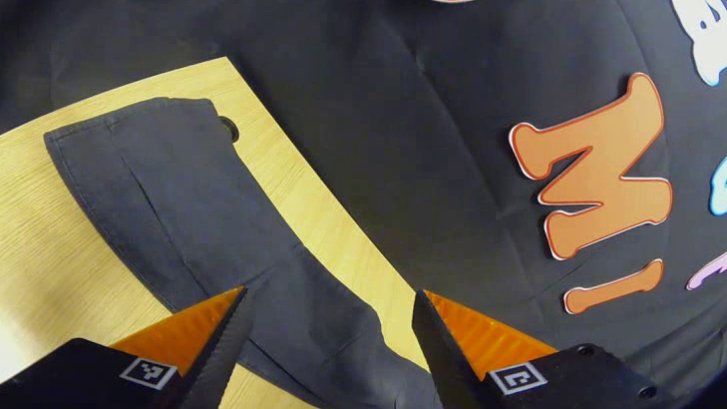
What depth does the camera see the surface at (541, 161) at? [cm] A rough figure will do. 52 centimeters.
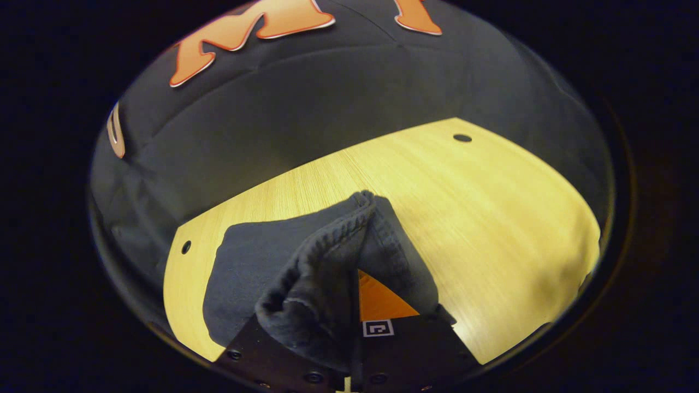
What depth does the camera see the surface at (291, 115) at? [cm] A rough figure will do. 33 centimeters.
